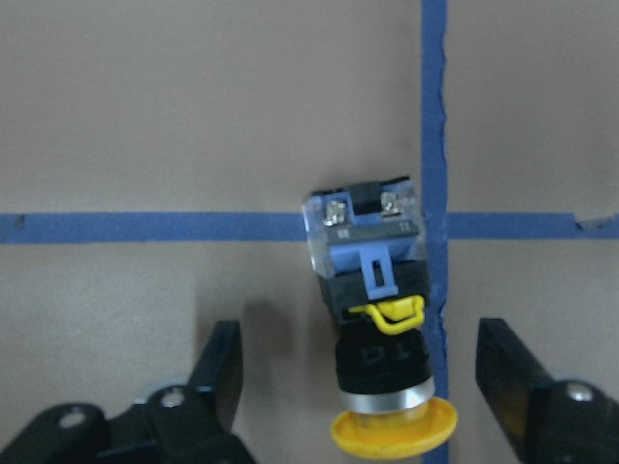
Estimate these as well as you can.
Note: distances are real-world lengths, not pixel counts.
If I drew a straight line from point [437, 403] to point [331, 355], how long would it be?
~3.9 cm

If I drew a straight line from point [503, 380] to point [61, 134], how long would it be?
~15.5 cm

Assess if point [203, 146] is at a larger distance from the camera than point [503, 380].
yes

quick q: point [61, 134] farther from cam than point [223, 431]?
yes

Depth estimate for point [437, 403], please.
~14.7 cm

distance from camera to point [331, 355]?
~16.8 cm

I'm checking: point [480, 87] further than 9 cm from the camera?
yes

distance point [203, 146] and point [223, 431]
~10.1 cm

